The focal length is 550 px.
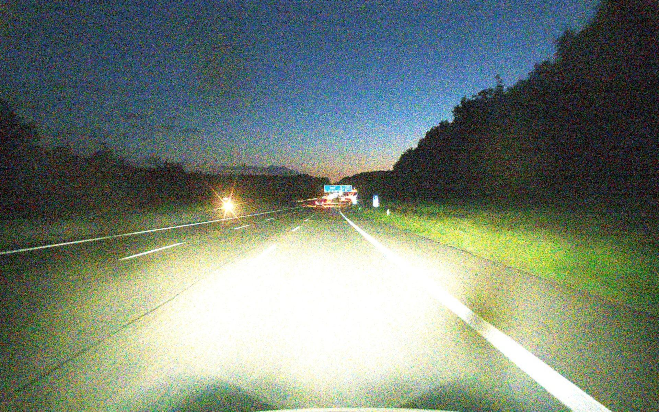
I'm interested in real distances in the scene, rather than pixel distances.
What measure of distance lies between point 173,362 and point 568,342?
4.42 meters

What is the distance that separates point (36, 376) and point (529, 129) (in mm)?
50958

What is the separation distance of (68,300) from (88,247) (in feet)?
34.8

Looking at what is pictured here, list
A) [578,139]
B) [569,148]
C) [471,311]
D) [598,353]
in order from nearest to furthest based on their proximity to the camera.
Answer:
[598,353], [471,311], [569,148], [578,139]

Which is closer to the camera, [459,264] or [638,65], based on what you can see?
[459,264]

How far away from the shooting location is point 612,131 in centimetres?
3047

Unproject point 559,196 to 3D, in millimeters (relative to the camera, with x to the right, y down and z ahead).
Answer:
(8911, -211, 21938)

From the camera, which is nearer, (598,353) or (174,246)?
(598,353)

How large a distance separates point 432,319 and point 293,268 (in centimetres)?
640

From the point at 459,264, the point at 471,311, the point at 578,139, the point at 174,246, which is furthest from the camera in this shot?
the point at 578,139

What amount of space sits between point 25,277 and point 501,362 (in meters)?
9.54

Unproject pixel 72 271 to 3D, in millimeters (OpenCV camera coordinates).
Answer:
(-5783, 1443, 12210)

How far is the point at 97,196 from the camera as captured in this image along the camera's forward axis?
79553 millimetres

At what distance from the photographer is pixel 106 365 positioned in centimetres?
525

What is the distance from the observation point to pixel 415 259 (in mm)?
16405

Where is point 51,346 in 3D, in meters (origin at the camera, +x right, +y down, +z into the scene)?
(-3.01, 1.46, 5.89)

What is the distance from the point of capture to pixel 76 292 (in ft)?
31.0

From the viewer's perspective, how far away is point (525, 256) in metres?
15.2

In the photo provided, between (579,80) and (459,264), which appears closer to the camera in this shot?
(459,264)

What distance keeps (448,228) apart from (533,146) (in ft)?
53.5

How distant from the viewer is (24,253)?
16.3 m

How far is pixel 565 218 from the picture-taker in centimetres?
2109

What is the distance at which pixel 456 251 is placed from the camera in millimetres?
19252
